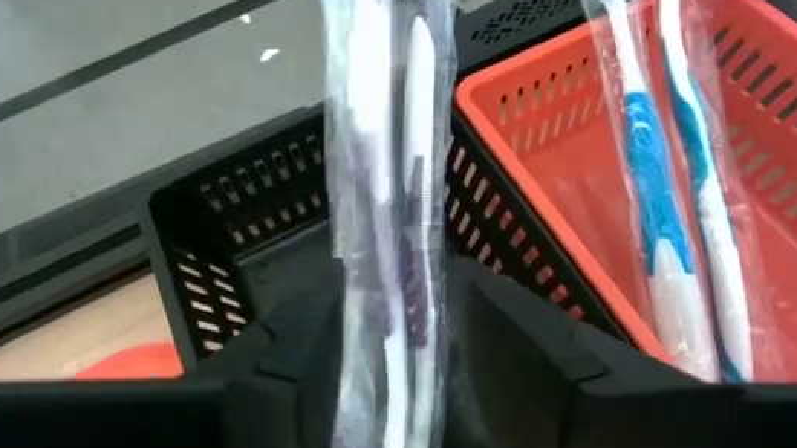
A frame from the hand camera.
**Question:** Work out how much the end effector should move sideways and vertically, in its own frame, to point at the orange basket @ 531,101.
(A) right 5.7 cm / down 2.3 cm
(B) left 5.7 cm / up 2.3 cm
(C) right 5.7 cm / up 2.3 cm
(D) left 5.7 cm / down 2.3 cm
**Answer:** (C)

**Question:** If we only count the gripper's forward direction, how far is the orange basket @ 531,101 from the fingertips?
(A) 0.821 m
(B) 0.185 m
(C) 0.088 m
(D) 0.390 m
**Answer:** (C)

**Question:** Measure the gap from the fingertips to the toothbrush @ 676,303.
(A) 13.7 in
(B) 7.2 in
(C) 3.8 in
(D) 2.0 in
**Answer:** (C)

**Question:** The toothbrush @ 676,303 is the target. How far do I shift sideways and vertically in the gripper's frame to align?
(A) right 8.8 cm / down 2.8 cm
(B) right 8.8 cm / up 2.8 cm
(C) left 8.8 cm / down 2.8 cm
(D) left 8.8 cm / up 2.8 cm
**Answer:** (A)

